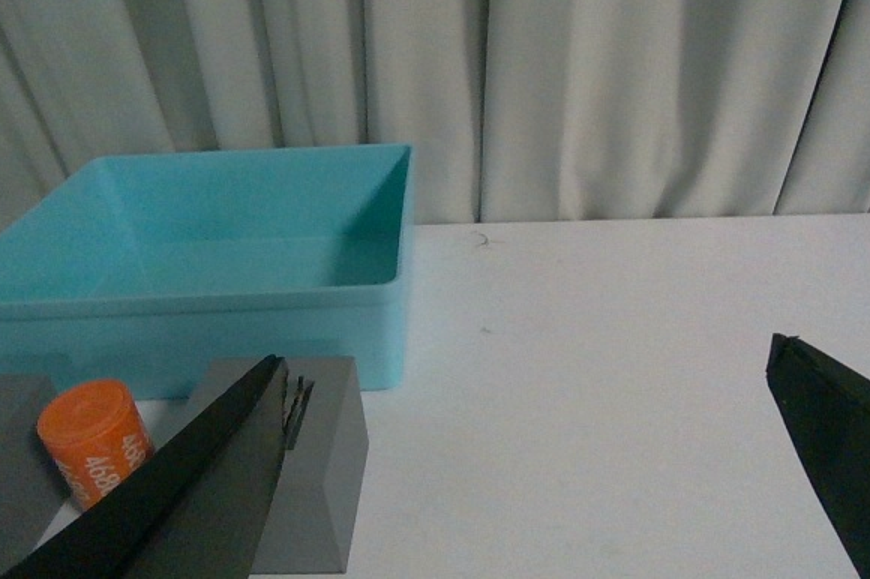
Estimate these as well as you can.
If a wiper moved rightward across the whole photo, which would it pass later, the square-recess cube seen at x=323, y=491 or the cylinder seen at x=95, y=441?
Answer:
the square-recess cube
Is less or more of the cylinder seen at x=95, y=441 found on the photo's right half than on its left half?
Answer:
less
